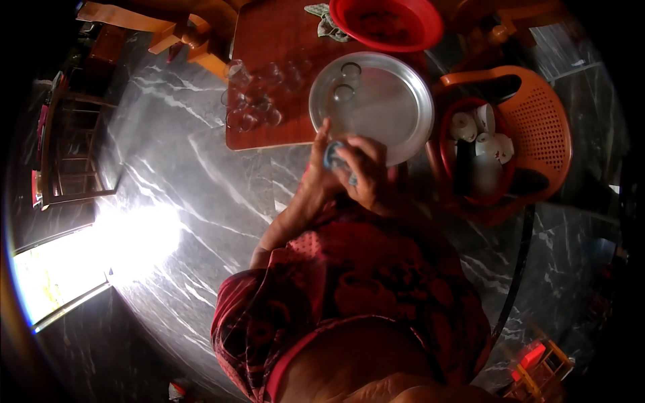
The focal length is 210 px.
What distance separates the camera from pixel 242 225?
1.057 m

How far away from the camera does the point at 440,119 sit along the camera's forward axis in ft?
1.637

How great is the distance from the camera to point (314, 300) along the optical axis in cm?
21.4

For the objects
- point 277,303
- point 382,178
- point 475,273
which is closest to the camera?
point 277,303

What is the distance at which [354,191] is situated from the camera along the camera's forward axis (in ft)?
1.088

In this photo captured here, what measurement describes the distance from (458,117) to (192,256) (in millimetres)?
1551

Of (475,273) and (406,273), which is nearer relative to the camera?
(406,273)

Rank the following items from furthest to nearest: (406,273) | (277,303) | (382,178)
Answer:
(382,178)
(406,273)
(277,303)

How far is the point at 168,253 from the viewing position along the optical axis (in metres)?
1.166

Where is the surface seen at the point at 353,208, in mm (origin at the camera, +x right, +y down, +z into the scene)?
(64, 13, 421)

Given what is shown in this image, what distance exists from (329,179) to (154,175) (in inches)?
58.43

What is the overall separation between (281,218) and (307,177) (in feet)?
0.299

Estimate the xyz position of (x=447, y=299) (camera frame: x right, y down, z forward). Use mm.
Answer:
(170, 132, 219)

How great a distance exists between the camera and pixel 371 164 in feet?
0.944

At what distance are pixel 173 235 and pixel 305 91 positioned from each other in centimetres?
127.7

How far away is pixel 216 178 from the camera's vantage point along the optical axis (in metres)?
1.040

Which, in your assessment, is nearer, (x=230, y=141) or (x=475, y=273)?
(x=230, y=141)

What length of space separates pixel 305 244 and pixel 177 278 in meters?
1.448

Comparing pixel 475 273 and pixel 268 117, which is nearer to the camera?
pixel 268 117

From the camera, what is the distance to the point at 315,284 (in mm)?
238

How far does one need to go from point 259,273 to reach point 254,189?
79.5 centimetres

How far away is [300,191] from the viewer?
36.3 centimetres

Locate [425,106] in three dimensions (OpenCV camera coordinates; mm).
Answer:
(265, -245, 441)
